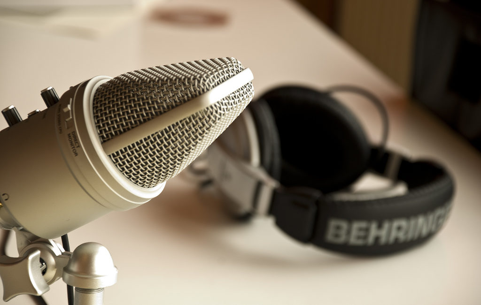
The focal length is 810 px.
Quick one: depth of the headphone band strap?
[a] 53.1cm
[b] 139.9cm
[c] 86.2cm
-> a
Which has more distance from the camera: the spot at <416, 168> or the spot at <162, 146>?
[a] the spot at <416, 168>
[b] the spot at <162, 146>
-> a
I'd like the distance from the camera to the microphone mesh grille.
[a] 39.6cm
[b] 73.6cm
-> a
